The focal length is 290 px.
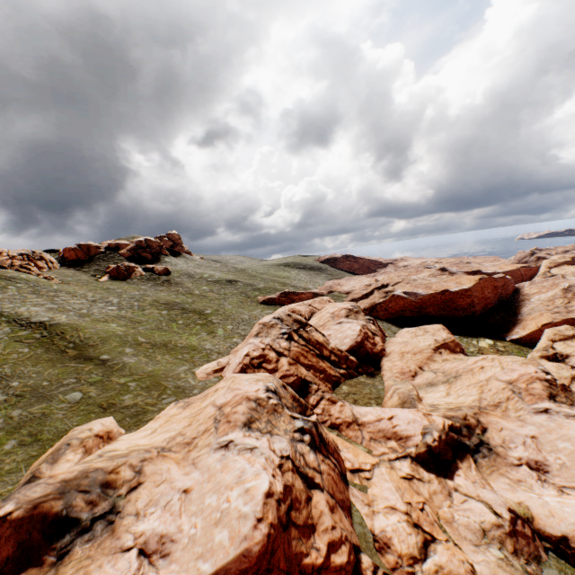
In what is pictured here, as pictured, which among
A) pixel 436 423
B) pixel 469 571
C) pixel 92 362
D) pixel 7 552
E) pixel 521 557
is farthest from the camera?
pixel 92 362

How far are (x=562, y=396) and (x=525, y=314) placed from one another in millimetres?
40143

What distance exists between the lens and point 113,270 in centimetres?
6303

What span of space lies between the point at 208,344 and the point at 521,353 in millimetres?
50816

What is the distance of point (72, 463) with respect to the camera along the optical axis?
58.0 feet

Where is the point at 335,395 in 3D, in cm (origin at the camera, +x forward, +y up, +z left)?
(3197, -1204, -534)

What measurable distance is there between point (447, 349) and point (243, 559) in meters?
39.7

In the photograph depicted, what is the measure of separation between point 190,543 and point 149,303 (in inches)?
1753

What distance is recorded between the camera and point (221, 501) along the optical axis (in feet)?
45.8

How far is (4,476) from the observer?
1812 centimetres

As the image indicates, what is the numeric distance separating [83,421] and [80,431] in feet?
13.6

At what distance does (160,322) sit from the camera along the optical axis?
147 feet

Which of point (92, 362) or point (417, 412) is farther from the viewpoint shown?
point (92, 362)

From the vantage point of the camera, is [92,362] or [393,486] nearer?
[393,486]

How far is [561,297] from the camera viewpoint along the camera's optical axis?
5856 centimetres

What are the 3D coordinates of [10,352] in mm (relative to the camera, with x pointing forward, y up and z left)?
(29359, -6652, 28304)

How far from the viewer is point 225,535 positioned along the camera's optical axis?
12484 millimetres

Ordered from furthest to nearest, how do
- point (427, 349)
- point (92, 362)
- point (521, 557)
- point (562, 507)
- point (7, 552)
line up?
point (427, 349)
point (92, 362)
point (562, 507)
point (521, 557)
point (7, 552)

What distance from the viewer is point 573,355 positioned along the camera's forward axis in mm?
42281

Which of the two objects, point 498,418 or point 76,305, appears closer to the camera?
point 498,418

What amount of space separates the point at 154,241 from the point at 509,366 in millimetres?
75222

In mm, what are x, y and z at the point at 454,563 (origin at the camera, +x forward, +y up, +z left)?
(15773, -15157, -9144)

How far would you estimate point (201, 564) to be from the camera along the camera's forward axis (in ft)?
40.0
